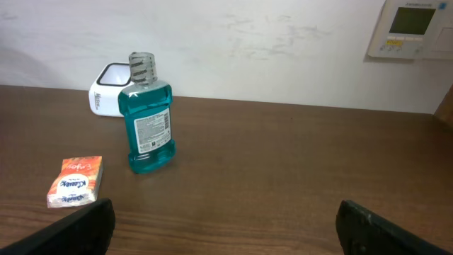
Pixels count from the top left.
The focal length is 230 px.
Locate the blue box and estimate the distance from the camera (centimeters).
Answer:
There isn't a blue box in this view.
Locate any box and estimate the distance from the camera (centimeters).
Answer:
[76, 181], 29 cm
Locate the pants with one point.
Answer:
I can't spot any pants.
